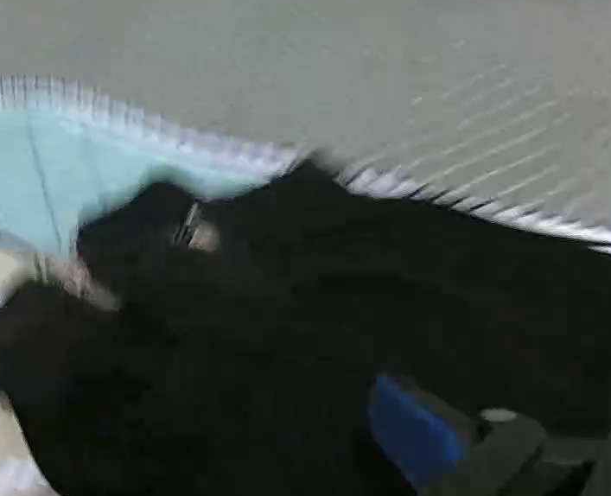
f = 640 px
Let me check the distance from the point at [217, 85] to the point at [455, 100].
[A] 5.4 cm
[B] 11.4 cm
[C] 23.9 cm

[B] 11.4 cm

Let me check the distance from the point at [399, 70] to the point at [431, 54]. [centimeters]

2.1 cm.

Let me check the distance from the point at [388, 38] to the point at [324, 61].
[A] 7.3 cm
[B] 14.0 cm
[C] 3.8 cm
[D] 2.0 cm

[C] 3.8 cm

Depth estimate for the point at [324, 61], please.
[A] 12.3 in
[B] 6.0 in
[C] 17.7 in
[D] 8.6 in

[A] 12.3 in

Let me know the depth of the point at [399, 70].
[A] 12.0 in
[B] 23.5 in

[A] 12.0 in

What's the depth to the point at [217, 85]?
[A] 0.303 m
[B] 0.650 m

[A] 0.303 m

